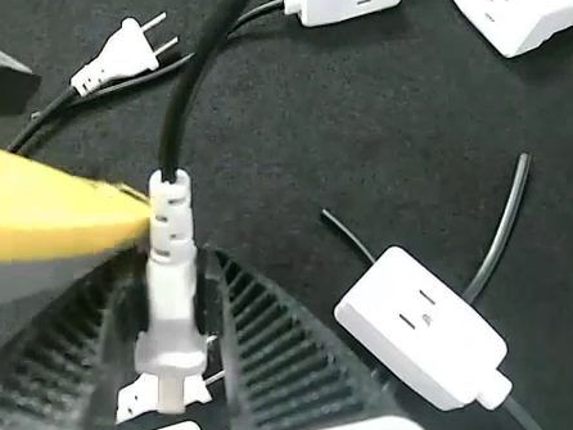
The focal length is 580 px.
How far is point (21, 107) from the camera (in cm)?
14.4
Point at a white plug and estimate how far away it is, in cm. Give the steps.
Position in the image: (401, 312)
Endpoints: (398, 376), (465, 302)
Size in pixels = sqrt((465 - 398)**2 + (376 - 302)**2) = 100 px
Actual size ~ 3.2 cm
Depth = focal length * actual size / size in pixels = 580 * 3.2 / 100 = 18.6 cm
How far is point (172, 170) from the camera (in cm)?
11.0
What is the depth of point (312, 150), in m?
0.25
